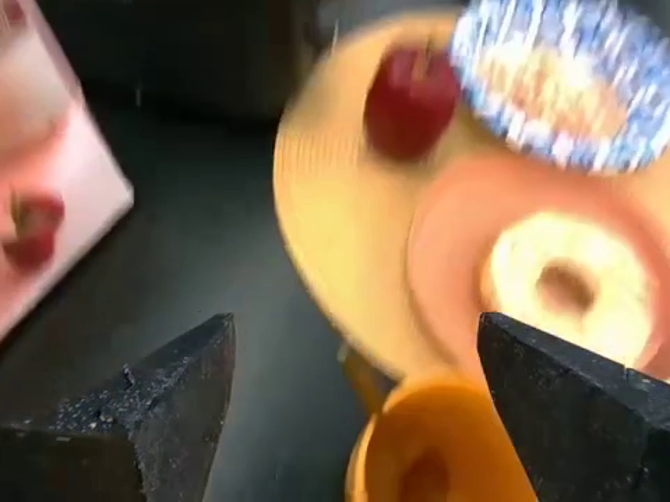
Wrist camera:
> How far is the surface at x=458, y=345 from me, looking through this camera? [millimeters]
284
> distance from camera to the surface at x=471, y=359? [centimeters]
28.0
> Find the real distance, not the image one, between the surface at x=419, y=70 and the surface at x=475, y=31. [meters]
0.128
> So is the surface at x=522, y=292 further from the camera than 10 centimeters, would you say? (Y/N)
Y.
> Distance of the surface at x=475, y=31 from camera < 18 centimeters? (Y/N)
N.
